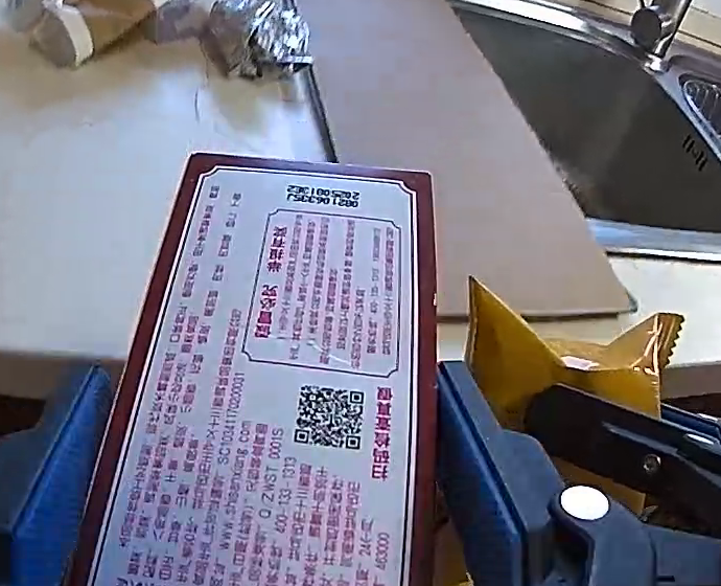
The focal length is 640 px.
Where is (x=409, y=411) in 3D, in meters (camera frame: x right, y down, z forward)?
(0.009, 0.021, 0.112)

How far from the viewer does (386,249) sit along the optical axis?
13.1 centimetres

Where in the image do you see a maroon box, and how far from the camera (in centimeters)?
[283,426], 10.6 centimeters

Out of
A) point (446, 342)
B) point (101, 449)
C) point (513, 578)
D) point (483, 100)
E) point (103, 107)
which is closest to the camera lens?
point (513, 578)

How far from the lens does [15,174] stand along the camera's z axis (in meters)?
0.298

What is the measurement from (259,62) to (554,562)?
0.382 m

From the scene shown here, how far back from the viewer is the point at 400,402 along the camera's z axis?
11.2cm

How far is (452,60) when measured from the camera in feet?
1.616

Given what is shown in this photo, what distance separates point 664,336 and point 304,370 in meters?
0.120

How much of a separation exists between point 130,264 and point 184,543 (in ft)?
0.703

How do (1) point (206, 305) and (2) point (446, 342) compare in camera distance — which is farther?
(2) point (446, 342)

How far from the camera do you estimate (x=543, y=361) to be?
17.3 cm

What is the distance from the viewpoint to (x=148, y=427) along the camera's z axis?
10.3cm

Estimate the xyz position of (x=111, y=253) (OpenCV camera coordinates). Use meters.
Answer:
(-0.116, -0.017, 0.285)

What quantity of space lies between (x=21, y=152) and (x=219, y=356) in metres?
0.265

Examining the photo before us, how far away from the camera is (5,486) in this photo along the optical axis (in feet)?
0.255

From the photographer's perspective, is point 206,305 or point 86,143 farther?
point 86,143

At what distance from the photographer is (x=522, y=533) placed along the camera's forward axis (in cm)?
8.0
